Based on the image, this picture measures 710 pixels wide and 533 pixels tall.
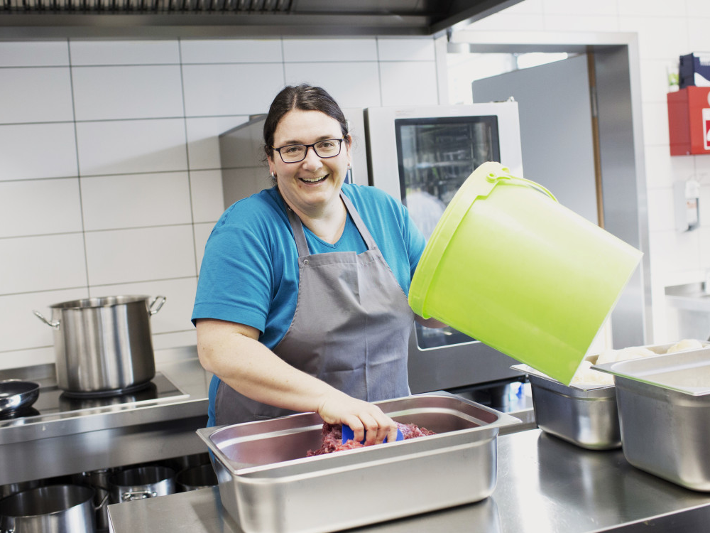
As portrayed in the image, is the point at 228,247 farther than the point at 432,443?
Yes

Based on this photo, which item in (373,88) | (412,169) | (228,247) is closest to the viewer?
(228,247)

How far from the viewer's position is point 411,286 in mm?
1009

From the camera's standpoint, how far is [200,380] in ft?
7.45

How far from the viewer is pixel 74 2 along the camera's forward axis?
2278 mm

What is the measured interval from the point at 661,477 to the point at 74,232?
2.00m

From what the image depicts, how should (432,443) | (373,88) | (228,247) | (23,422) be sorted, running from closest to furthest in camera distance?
(432,443)
(228,247)
(23,422)
(373,88)

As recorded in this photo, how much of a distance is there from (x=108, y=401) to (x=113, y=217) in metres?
0.69

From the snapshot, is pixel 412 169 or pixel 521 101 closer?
pixel 412 169

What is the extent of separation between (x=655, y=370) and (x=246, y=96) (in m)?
1.86

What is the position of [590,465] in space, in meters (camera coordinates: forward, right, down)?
(1.18, 0.39, 0.33)

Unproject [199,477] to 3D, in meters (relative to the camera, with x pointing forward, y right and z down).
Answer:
(2.16, -0.46, 0.63)

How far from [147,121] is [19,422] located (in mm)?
1099

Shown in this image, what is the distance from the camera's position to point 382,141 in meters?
2.13

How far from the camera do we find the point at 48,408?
204 centimetres

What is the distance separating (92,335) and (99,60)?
0.96 meters

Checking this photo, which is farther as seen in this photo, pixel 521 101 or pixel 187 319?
pixel 521 101

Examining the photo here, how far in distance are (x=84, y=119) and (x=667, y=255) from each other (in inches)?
98.3

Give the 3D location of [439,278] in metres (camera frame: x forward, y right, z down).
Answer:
(0.99, 0.12, 0.02)

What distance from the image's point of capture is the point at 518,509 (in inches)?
40.6

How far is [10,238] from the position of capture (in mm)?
2380

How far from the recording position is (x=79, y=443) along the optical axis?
193 cm

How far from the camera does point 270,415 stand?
4.55 ft
